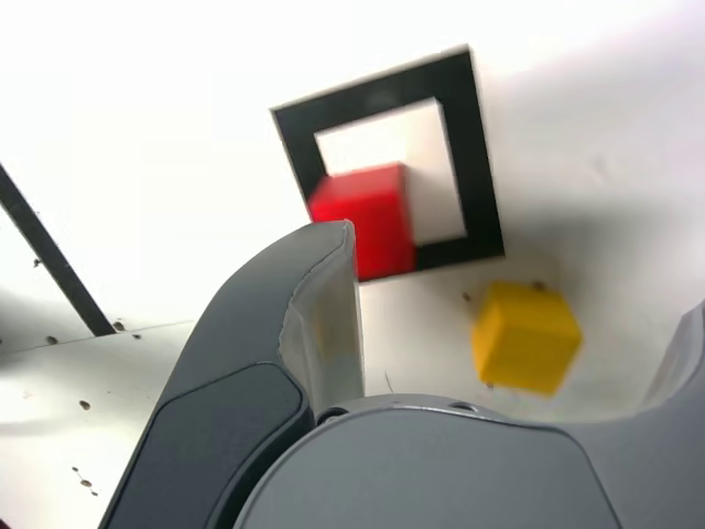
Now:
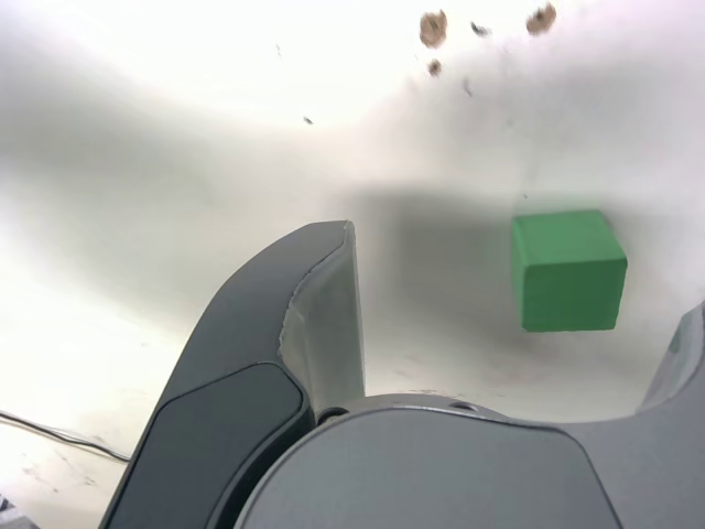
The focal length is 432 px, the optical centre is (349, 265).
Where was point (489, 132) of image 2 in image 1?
[532, 415]
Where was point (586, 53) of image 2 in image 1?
[585, 376]
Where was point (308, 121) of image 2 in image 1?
hidden
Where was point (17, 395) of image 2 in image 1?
out of view
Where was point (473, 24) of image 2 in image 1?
hidden
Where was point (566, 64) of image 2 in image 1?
[574, 382]
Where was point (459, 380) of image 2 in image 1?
out of view
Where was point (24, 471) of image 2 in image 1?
out of view
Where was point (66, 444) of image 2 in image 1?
out of view
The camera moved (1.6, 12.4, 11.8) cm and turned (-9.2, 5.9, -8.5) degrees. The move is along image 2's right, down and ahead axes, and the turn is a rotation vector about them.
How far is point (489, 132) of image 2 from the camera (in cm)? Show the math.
In image 1: (532, 415)
Lens distortion: small
With the camera's turn undone = (532, 415) rotated by (9.2, -5.9, 8.5) degrees = (458, 357)
Shift in y = 357 - 132 = 225 px
Pixels from centre = 357 - 265 = 92 px
Depth = (focal length * move down - pixels from centre * move ahead) / shift = (432 * 12.4 - 92 * 11.8) / 225 = (5356.8 - 1085.6) / 225 = 4271.2 / 225 = 19.0 cm
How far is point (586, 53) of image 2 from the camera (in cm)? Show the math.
In image 1: (585, 376)
Lens distortion: small
With the camera's turn undone = (585, 376) rotated by (9.2, -5.9, 8.5) degrees = (512, 329)
Shift in y = 329 - 53 = 276 px
Pixels from centre = 329 - 265 = 64 px
Depth = (focal length * move down - pixels from centre * move ahead) / shift = (432 * 12.4 - 64 * 11.8) / 276 = (5356.8 - 755.2) / 276 = 4601.6 / 276 = 16.7 cm
